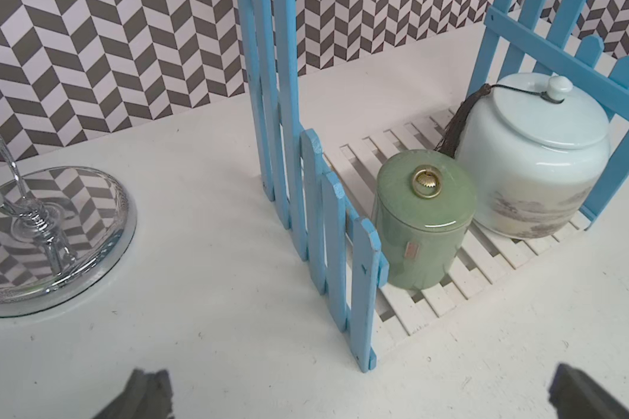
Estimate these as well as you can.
* **the small sage green canister z distance from camera:** 315 millimetres.
